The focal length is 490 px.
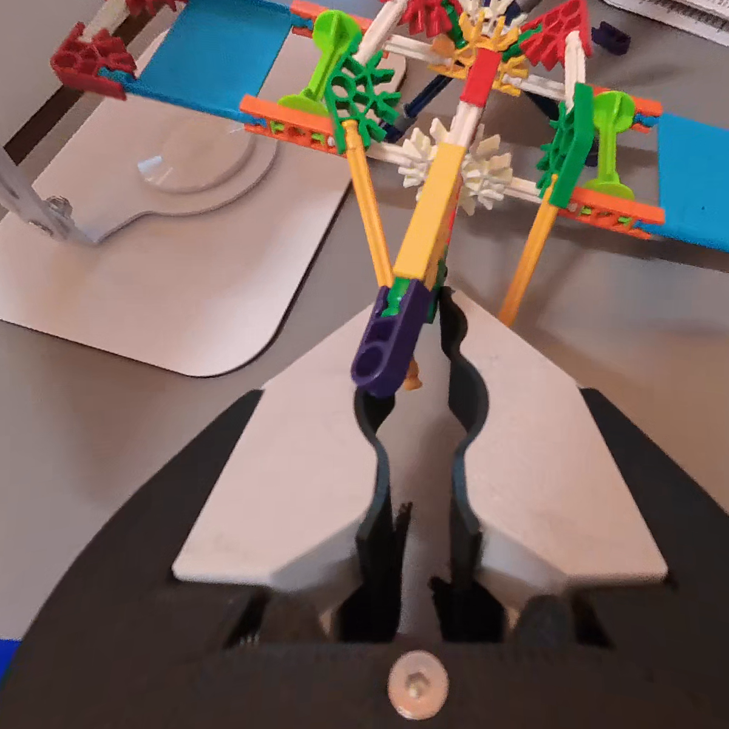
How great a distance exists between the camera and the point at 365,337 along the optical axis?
0.10m

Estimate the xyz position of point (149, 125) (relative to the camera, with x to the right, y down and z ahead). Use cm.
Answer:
(-11.6, -13.3, 28.3)

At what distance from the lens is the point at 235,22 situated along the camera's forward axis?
0.18 metres

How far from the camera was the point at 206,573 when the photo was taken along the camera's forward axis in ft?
0.22

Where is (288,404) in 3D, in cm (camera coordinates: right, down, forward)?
(-1.3, 0.7, 9.4)

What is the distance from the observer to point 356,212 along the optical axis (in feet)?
0.78

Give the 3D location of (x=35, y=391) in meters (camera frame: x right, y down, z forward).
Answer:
(-0.137, 0.011, 0.229)

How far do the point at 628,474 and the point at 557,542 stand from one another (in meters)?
0.02

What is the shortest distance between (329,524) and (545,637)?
1.24 inches

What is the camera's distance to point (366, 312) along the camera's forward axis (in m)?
0.12

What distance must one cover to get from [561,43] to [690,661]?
17.3 centimetres

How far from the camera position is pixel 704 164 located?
6.26 inches

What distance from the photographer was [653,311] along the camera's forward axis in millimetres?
186

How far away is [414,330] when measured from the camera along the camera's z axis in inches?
4.06

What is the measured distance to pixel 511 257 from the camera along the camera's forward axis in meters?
0.21
